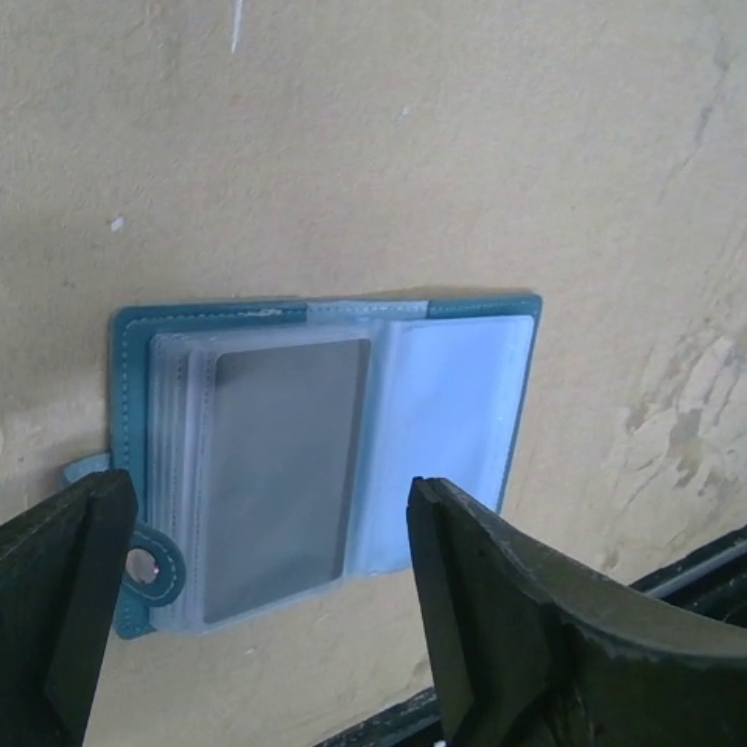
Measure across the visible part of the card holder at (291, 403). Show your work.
Actual size ≈ 9.6 cm
Edges: (322, 303), (332, 586)
Size in pixels = √((332 − 322)² + (586 − 303)²) = 283 px
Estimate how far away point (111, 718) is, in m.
0.216
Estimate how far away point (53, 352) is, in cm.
17.2
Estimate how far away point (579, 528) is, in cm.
31.7
